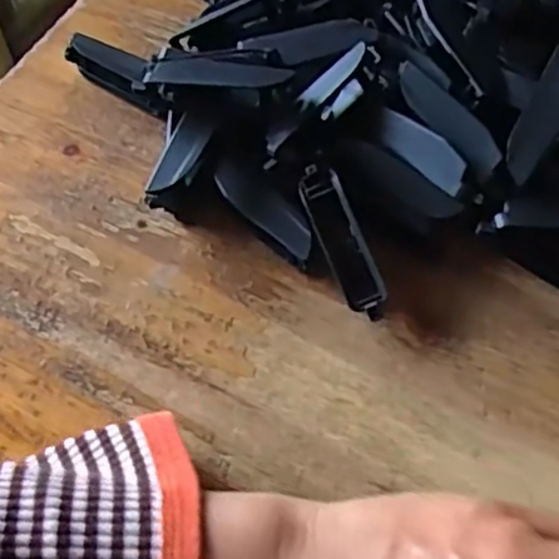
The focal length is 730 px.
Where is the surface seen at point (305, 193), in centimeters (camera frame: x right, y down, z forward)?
(1.1, -3.9, 33.3)

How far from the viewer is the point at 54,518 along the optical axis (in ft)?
0.762

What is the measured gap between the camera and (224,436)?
0.305 metres

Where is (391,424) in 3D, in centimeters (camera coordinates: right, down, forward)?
(4.5, 5.8, 31.2)

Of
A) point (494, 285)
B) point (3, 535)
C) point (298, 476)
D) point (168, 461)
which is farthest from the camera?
point (494, 285)

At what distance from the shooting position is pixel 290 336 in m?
0.329

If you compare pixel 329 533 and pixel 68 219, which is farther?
pixel 68 219

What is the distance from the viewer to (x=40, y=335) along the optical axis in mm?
321

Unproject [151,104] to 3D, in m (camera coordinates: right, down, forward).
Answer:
(-0.061, -0.084, 0.341)

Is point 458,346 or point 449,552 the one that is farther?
point 458,346

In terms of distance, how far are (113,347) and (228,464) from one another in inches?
2.80

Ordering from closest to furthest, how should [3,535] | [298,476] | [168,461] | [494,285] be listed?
[3,535]
[168,461]
[298,476]
[494,285]

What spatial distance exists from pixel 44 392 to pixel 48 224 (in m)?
0.086

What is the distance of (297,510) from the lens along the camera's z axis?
0.249 meters

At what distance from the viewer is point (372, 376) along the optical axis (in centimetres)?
32.1

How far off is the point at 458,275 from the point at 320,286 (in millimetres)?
63

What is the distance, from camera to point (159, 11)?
0.420 m

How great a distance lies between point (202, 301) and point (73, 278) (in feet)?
0.204

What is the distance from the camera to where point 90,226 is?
0.351 m

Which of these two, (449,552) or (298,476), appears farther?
(298,476)

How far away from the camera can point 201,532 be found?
0.771 feet

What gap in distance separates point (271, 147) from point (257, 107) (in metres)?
0.021

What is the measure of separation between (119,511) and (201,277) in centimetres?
12.6
